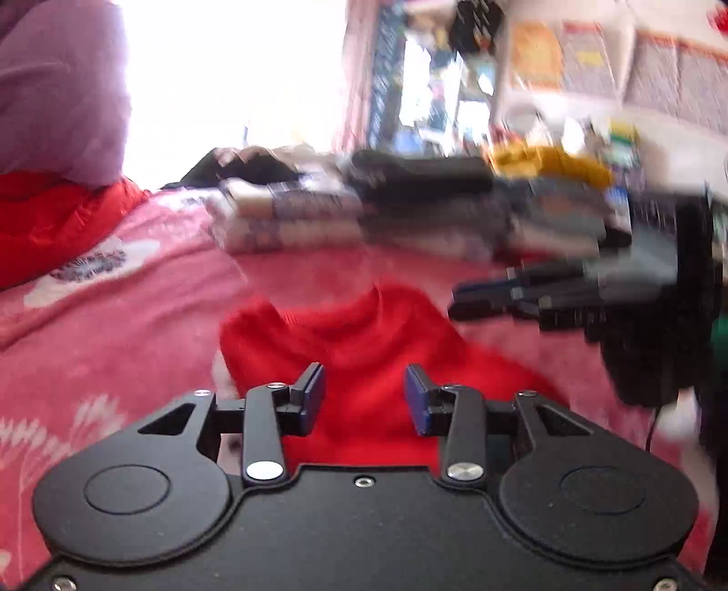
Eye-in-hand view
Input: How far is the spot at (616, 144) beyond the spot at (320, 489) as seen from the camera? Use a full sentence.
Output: The difference in camera distance, the spot at (616, 144) minus the spot at (320, 489), is 110.2cm.
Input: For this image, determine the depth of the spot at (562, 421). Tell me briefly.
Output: The camera depth at the spot at (562, 421) is 7.5cm.
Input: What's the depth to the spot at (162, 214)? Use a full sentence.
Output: Along the camera's viewing axis, the spot at (162, 214) is 56.4cm out.
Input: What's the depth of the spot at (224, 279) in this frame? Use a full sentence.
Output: The camera's distance to the spot at (224, 279) comes out to 34.7cm.
